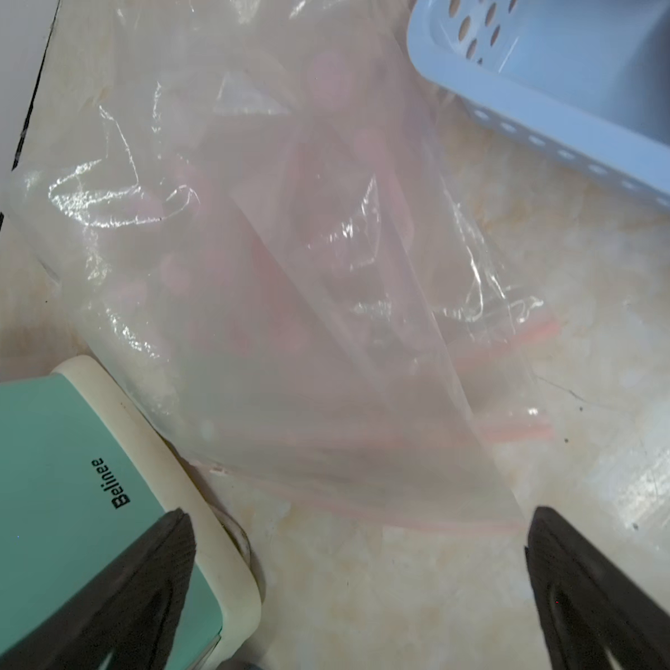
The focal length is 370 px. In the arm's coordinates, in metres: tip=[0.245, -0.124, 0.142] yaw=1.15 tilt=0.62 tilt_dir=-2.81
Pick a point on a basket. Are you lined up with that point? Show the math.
Basket: pixel (593, 80)
Spot straight below the gripper: (458, 406)
Offset right in the picture ~ 0.065 m
Offset up in the picture ~ 0.156 m
Picture right, in the arm's axes = (cos(yaw), sin(yaw)) = (cos(1.15), sin(1.15)) = (0.408, 0.913)
Picture up, in the arm's axes = (-sin(yaw), cos(yaw)) = (-0.913, 0.408)
Move = offset right * picture right + offset up * picture up = 0.065 * (0.408, 0.913) + 0.156 * (-0.913, 0.408) = (-0.116, 0.123) m
New position = tip + move = (0.245, -0.124) + (-0.116, 0.123) = (0.129, -0.001) m
Distance to move = sqrt((-0.116)**2 + 0.123**2) = 0.169 m
Lined up (within 0.02 m)? 0.169 >= 0.02, so no
